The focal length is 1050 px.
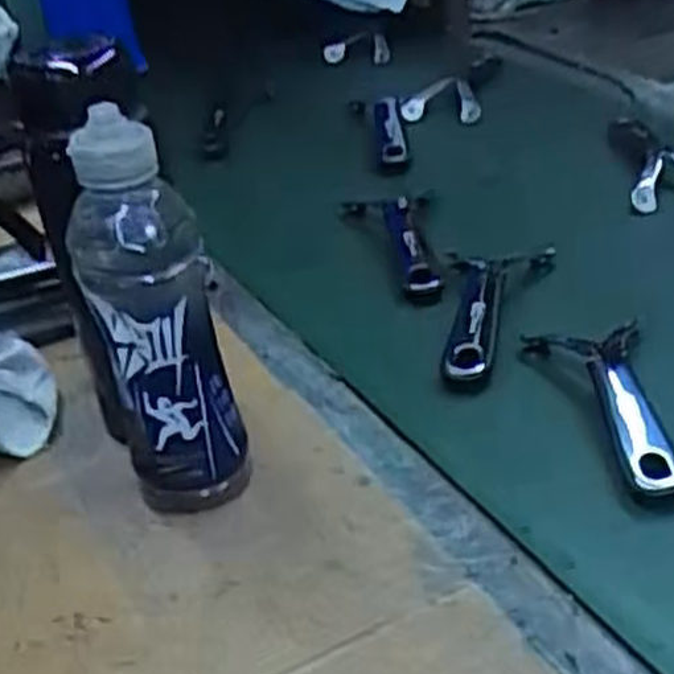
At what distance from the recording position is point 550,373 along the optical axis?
2.302 feet

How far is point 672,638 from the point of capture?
0.48m

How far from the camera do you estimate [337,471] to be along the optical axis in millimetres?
646

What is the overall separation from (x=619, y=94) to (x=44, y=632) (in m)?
0.90

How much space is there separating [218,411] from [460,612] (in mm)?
187

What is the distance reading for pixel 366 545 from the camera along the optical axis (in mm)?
585

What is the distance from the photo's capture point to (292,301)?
94.6cm

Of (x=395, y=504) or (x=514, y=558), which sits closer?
(x=514, y=558)

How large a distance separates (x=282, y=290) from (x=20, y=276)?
0.22 metres

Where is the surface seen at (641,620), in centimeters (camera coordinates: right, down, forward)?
(15.0, 13.9, 49.3)

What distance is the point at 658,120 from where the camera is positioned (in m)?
1.12

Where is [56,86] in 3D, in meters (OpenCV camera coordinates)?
(-0.146, -0.129, 0.606)

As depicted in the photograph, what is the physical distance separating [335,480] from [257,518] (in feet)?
0.17

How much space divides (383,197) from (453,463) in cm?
38.1

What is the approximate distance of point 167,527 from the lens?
2.061 feet

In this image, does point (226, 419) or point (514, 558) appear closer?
point (514, 558)

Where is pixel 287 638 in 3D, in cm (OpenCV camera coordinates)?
(-2.6, 15.6, 53.3)

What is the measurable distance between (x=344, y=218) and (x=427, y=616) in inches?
21.04

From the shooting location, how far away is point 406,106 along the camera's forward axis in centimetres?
117.8

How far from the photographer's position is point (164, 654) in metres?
0.54
